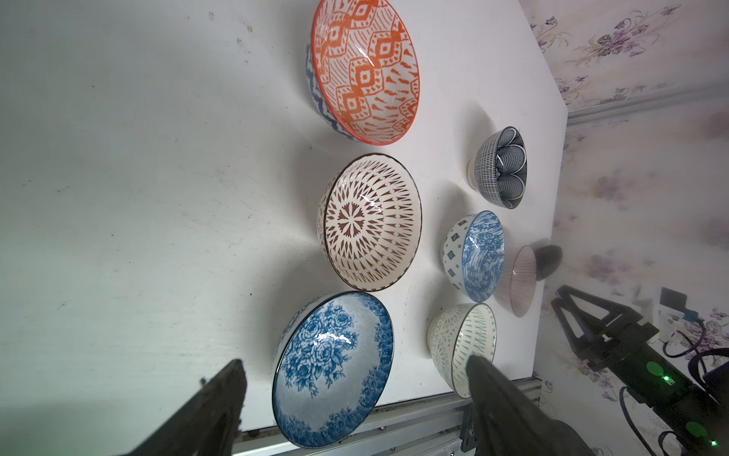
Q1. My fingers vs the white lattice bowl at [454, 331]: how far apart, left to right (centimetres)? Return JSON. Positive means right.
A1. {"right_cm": 11.7}

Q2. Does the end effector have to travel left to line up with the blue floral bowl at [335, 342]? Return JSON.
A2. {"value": true}

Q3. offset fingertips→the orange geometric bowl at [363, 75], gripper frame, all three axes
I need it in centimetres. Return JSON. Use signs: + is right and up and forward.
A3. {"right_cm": 0.3, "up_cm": 9.8, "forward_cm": 23.6}

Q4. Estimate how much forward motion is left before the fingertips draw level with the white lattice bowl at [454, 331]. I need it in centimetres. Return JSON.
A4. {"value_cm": 16.6}

